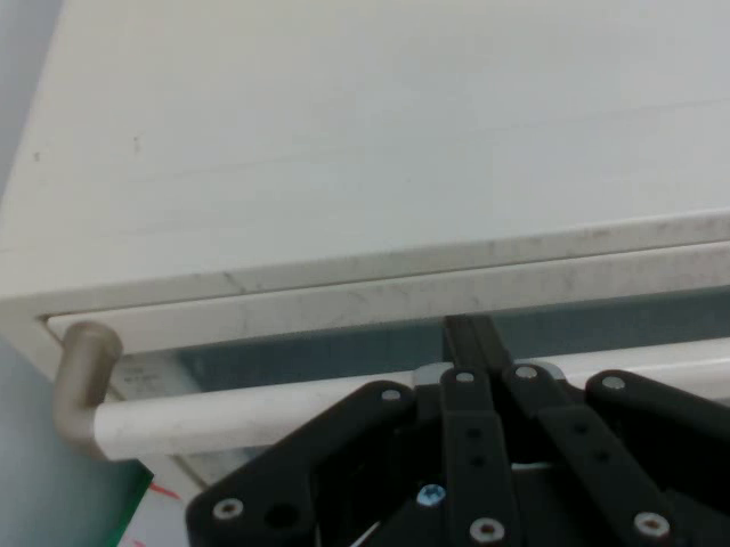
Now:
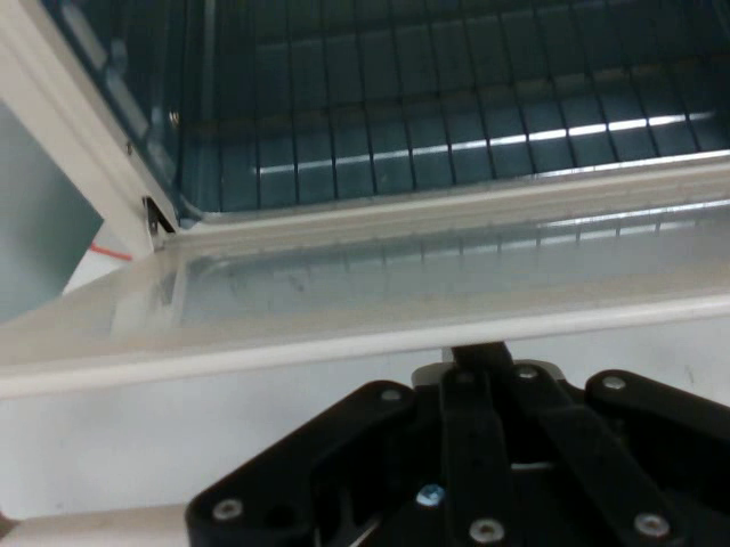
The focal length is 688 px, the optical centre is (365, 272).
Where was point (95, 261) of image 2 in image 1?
[152, 502]
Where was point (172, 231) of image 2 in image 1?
hidden
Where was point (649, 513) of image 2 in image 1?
on the gripper
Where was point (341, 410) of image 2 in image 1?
on the gripper
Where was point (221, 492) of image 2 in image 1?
on the gripper
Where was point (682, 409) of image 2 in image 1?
on the gripper
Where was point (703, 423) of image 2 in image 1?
on the gripper
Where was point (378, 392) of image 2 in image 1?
on the gripper
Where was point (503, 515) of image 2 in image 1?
on the gripper
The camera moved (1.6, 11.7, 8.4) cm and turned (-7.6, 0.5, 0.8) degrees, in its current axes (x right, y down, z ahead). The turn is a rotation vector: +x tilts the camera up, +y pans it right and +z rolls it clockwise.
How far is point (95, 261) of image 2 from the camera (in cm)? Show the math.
Same point in image 1: (152, 502)
Lens distortion: small
Without the rotation = (152, 502) rotated by (7.6, -0.5, -0.8) degrees = (155, 408)
Disparity in y = 408 − 261 = 147 px
Pixels from centre = 408 − 272 = 136 px
Depth = (focal length × move down − pixels from centre × move ahead) / disparity = (688 × 11.7 − 136 × 8.4) / 147 = (8049.6 − 1142.4) / 147 = 6907.2 / 147 = 47.0 cm
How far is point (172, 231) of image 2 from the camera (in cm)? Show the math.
Same point in image 1: hidden, so can't triangulate
Depth by eye ≈ 40.8 cm
